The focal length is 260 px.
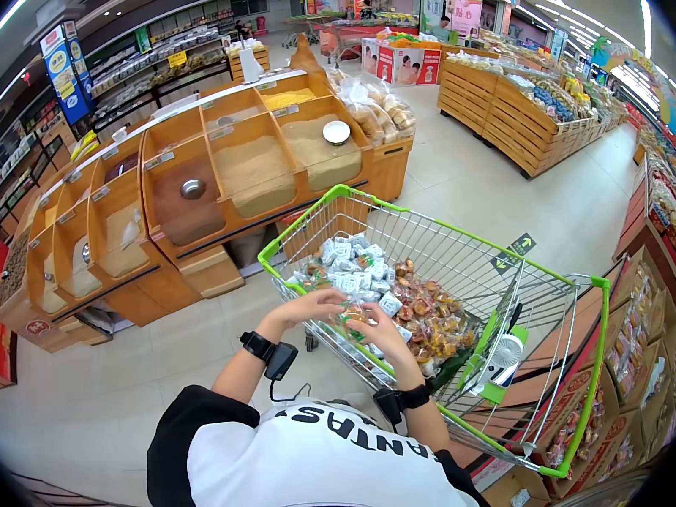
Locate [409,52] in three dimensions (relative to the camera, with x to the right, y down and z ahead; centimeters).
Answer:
(102.0, -273.8, 267.1)

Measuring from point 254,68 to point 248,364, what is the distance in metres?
1.728

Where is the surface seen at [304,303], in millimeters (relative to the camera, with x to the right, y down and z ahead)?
(-57, 86, 434)

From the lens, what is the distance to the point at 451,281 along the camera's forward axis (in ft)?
2.930

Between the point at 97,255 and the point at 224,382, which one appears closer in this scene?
the point at 224,382

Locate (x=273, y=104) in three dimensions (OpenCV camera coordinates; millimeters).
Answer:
(-392, -906, 1363)

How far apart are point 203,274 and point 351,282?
3.021 feet

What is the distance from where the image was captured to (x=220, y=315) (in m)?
1.443

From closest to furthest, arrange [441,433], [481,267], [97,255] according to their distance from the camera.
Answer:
1. [441,433]
2. [481,267]
3. [97,255]

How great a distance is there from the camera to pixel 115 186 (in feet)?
3.192

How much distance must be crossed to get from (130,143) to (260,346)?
1629 mm

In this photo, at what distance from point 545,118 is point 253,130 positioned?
233.8 centimetres

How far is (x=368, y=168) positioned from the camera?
133.1 centimetres

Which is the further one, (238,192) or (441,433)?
(238,192)

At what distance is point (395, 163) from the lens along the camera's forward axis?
1.540 metres

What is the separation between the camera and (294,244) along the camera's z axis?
1.309 m

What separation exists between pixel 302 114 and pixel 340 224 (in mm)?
812

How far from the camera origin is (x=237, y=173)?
3.892 feet

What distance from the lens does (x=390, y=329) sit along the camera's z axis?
0.418 metres

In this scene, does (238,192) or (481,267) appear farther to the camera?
(238,192)

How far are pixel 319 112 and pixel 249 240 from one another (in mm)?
896

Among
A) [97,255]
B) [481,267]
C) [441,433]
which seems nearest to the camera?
[441,433]

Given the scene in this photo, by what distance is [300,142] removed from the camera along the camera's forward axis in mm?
1252
